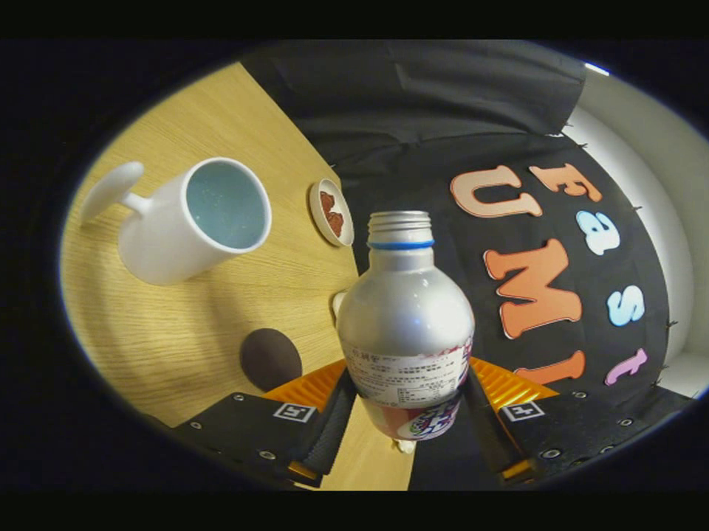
depth from camera for the silver aluminium juice bottle seen at 406,325
Measure in centimetres. A rough figure will do. Number only.
=> 9
How far from the camera would you say the wooden table seen at 234,125 is (centimetres)? A rough figure will do. Number only.
=> 26
please estimate depth for the dark round coaster seen at 269,358
Measure in centimetres. A rough figure will do. Number only.
=> 26
